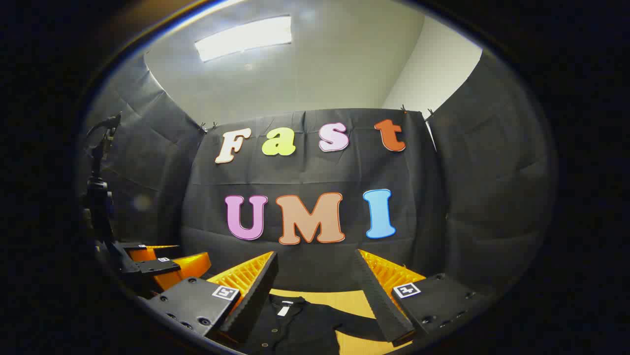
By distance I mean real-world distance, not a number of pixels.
[request] Can you estimate how far point (x=253, y=78) is from point (x=246, y=84)? A rough figure will do.
[reply] ~142 mm.
[request] Estimate the distance from the camera to point (x=246, y=84). A rough figure will do.
[reply] ~1603 mm.
[request] Who is nearer to the camera, point (x=296, y=98) or point (x=210, y=207)?
[reply] Point (x=210, y=207).
[request] Tell me if point (x=437, y=226) is farther away than point (x=253, y=78). Reply YES or NO.
[reply] NO.
[request] Depth reading at point (x=349, y=140)? A rough figure will do.
[reply] ~996 mm.
[request] At what distance from the camera does point (x=323, y=148) appear? A rough figure will do.
[reply] ~1005 mm.
